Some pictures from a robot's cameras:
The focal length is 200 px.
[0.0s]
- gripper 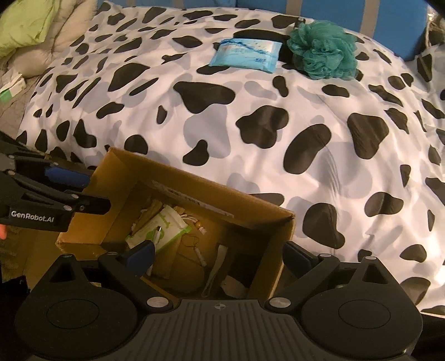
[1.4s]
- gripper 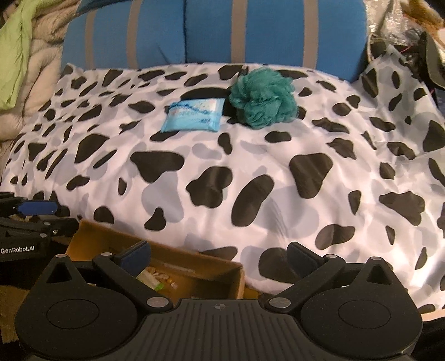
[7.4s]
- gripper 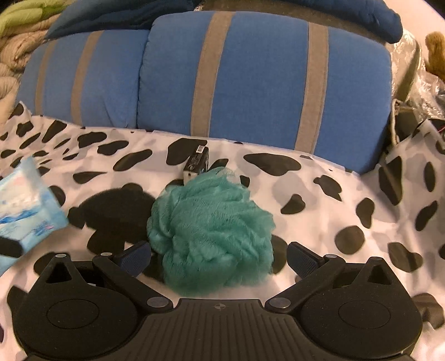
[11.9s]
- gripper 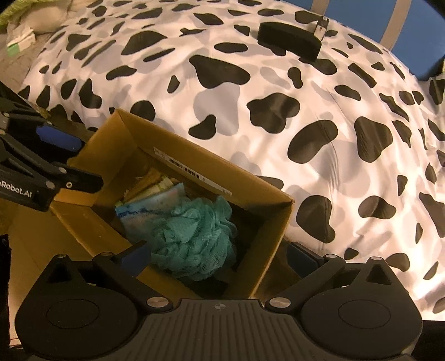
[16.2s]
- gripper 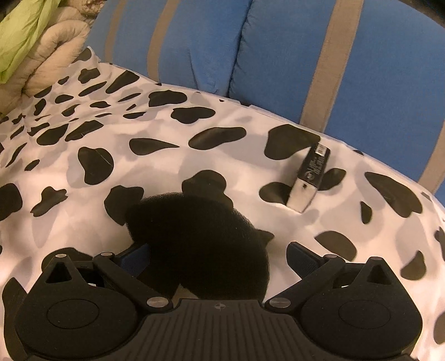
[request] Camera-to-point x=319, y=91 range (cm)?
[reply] About 26.7 cm from the camera.
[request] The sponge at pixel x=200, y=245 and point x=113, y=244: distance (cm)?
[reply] About 10.6 cm apart.
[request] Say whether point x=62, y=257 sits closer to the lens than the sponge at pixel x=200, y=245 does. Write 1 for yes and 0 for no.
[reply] 1
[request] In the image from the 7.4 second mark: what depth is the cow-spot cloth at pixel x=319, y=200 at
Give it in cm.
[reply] Looks like 29.6 cm.
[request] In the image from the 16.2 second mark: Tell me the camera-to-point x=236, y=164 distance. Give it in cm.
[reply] Its depth is about 26.7 cm.
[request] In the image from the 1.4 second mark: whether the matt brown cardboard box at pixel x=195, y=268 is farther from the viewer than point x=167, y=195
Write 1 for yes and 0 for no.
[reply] 0
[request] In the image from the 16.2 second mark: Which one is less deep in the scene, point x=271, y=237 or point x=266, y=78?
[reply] Point x=271, y=237 is in front.
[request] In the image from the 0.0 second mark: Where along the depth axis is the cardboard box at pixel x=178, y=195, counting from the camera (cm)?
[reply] Approximately 28.5 cm.
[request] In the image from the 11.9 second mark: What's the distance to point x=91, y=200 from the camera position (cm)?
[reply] It's 27.7 cm away.
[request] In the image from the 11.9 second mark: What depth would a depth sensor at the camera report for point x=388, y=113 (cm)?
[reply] Its depth is about 27.1 cm.
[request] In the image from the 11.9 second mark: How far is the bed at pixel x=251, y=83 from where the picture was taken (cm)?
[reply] It's roughly 28.1 cm from the lens.
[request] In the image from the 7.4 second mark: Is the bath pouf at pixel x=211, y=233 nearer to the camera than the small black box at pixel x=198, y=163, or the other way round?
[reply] The bath pouf is closest.
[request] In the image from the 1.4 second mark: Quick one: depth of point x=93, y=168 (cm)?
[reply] About 35.0 cm.
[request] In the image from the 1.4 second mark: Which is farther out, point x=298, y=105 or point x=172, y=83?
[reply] My answer is point x=172, y=83.
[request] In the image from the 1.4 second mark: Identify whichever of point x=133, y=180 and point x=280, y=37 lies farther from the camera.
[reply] Farther: point x=280, y=37
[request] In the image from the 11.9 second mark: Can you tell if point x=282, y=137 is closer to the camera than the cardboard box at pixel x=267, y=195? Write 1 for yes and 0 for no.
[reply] 0
